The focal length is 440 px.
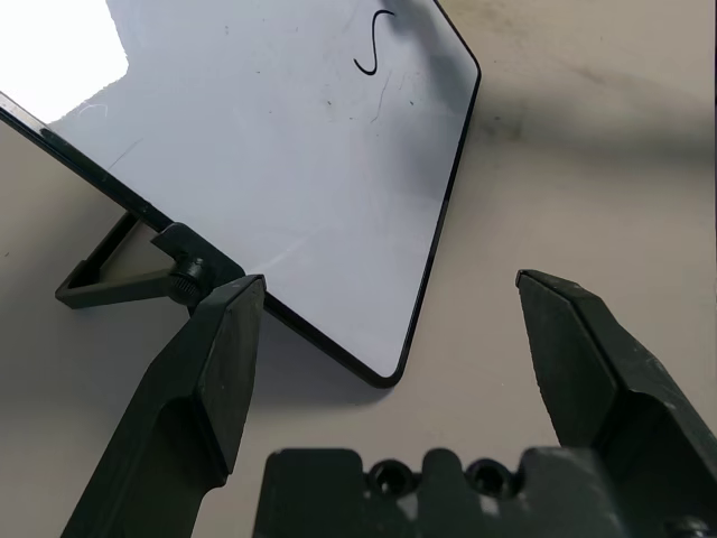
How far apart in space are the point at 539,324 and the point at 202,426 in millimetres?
78

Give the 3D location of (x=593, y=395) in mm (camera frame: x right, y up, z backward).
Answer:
(44, -23, -83)

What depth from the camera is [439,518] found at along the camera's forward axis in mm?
51

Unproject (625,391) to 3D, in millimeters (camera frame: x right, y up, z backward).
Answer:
(45, -20, -74)

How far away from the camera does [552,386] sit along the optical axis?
9.9 centimetres

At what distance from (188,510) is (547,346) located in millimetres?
82

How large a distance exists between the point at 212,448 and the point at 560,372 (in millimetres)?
74

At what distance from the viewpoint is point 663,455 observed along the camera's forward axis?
0.07m

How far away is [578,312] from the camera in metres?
0.09

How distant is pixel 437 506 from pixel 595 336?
0.05m

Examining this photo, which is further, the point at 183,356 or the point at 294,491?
the point at 183,356

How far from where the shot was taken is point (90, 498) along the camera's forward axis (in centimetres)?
6.1

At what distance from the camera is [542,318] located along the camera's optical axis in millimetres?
104

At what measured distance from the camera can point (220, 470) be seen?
8.8 cm

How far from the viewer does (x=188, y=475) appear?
0.08 meters
